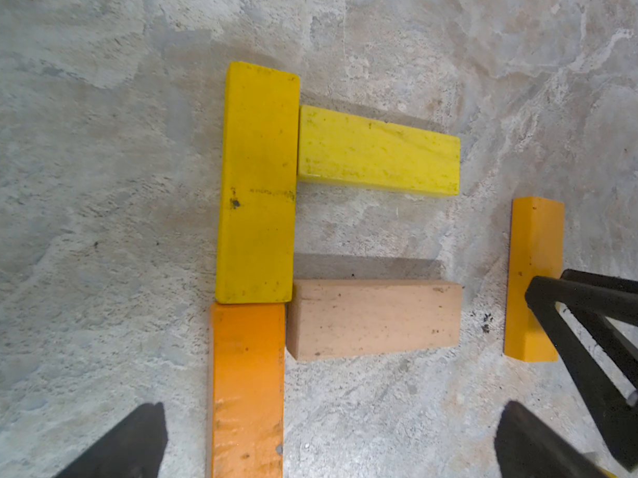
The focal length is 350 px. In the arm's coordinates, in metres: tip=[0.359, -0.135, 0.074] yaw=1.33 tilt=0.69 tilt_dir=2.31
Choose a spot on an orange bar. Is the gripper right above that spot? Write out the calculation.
Orange bar: at (249, 327)
Going straight down, the gripper lands at: (278, 361)
Gap right in the picture: about -0.013 m
Gap up in the picture: about 0.013 m
Picture right, in the arm's axes = (cos(yaw), sin(yaw)) = (cos(1.33), sin(1.33)) = (0.238, 0.971)
Picture up, in the arm's axes = (-sin(yaw), cos(yaw)) = (-0.971, 0.238)
Move = gap right * picture right + gap up * picture up = -0.013 * (0.238, 0.971) + 0.013 * (-0.971, 0.238) = (-0.016, -0.010) m
Goal = tip + move = (0.359, -0.135) + (-0.016, -0.010) = (0.343, -0.145) m
Length of the move = sqrt((-0.016)^2 + (-0.010)^2) = 0.019 m
Lined up (within 0.02 m)? 0.019 < 0.02, so yes
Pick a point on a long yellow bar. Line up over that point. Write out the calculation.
Long yellow bar: at (537, 215)
Going straight down, the gripper lands at: (278, 361)
Gap right in the picture: about 0.149 m
Gap up in the picture: about 0.059 m
Picture right, in the arm's axes = (cos(yaw), sin(yaw)) = (cos(1.33), sin(1.33)) = (0.238, 0.971)
Picture up, in the arm's axes = (-sin(yaw), cos(yaw)) = (-0.971, 0.238)
Move = gap right * picture right + gap up * picture up = 0.149 * (0.238, 0.971) + 0.059 * (-0.971, 0.238) = (-0.022, 0.159) m
Goal = tip + move = (0.359, -0.135) + (-0.022, 0.159) = (0.337, 0.024) m
Length of the move = sqrt((-0.022)^2 + 0.159^2) = 0.161 m
Already lined up (within 0.02 m)? 0.161 >= 0.02, so no
